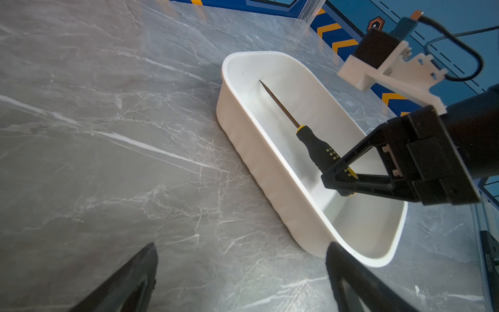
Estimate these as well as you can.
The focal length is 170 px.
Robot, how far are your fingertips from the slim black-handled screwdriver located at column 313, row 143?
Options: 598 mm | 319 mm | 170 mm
170 mm
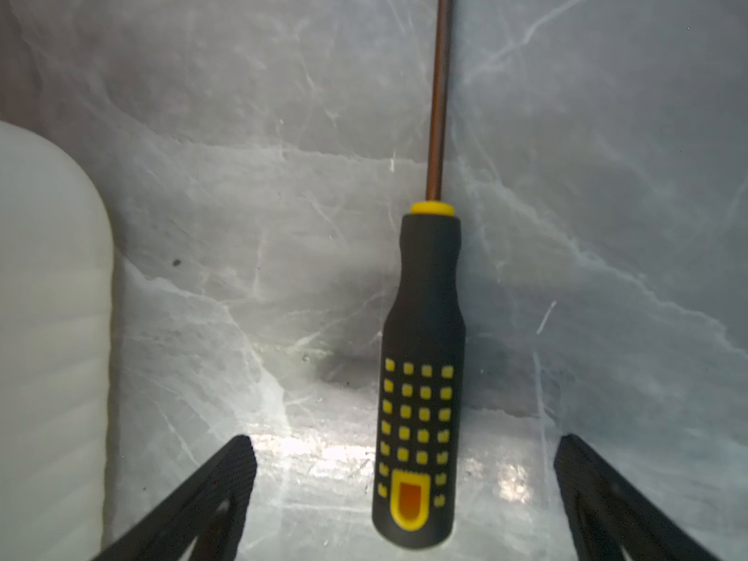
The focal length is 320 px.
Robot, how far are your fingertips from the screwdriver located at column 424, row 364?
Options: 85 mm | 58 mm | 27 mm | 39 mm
27 mm
